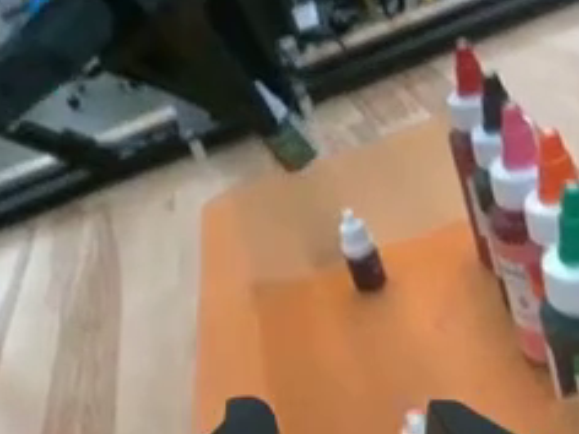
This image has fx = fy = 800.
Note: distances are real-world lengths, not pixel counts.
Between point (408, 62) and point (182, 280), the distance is 33.8cm.
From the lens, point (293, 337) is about 43.9cm away.
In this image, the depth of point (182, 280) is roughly 54.2cm.
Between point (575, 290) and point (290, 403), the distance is 18.1cm.
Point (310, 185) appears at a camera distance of 47.0cm.
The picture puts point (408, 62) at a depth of 75.8cm.
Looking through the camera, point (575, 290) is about 24.6cm away.
